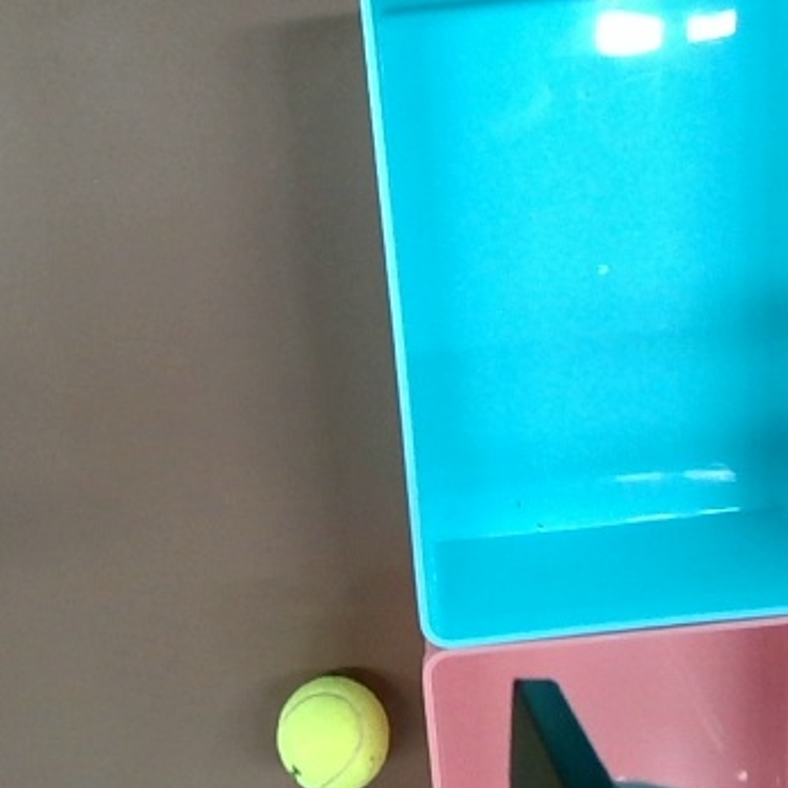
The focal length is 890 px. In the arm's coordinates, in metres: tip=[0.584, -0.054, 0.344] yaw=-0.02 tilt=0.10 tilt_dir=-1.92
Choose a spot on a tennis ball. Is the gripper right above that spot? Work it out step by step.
Tennis ball: pixel (330, 727)
Spot straight below the gripper: (311, 358)
Offset right in the picture: about 0.008 m
Offset up in the picture: about -0.207 m
Picture right, in the arm's axes = (cos(yaw), sin(yaw)) = (cos(-0.02), sin(-0.02)) = (1.000, -0.020)
Picture up, in the arm's axes = (-sin(yaw), cos(yaw)) = (0.020, 1.000)
Move = offset right * picture right + offset up * picture up = 0.008 * (1.000, -0.020) + (-0.207) * (0.020, 1.000) = (0.004, -0.207) m
Target = tip + move = (0.584, -0.054) + (0.004, -0.207) = (0.588, -0.261) m
Distance to move = sqrt(0.004^2 + (-0.207)^2) = 0.207 m
Lined up (within 0.02 m)? 0.207 >= 0.02, so no
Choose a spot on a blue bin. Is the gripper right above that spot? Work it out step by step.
Blue bin: pixel (661, 124)
Spot straight below the gripper: (311, 358)
Offset right in the picture: about 0.189 m
Offset up in the picture: about 0.125 m
Picture right, in the arm's axes = (cos(yaw), sin(yaw)) = (cos(-0.02), sin(-0.02)) = (1.000, -0.020)
Picture up, in the arm's axes = (-sin(yaw), cos(yaw)) = (0.020, 1.000)
Move = offset right * picture right + offset up * picture up = 0.189 * (1.000, -0.020) + 0.125 * (0.020, 1.000) = (0.192, 0.121) m
Target = tip + move = (0.584, -0.054) + (0.192, 0.121) = (0.776, 0.067) m
Distance to move = sqrt(0.192^2 + 0.121^2) = 0.227 m
Lined up (within 0.02 m)? 0.227 >= 0.02, so no
